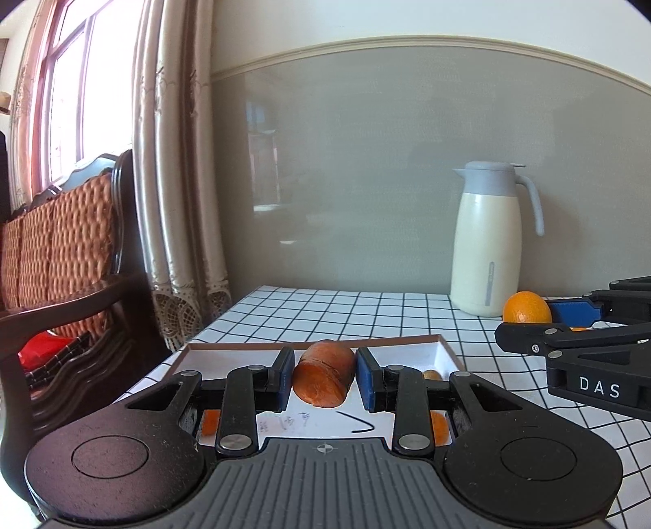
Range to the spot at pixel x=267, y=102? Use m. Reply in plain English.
From the lens, the spot at pixel x=267, y=102 is about 0.615 m away.
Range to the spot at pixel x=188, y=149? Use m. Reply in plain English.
From the lens, the spot at pixel x=188, y=149 is about 0.598 m away.
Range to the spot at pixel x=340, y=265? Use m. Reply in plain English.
From the lens, the spot at pixel x=340, y=265 is about 0.684 m away.
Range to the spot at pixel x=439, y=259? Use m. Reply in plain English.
From the lens, the spot at pixel x=439, y=259 is about 0.619 m away.
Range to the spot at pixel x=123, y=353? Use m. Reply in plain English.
From the lens, the spot at pixel x=123, y=353 is about 0.649 m away.
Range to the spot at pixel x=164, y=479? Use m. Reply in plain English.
From the lens, the spot at pixel x=164, y=479 is about 0.044 m away.
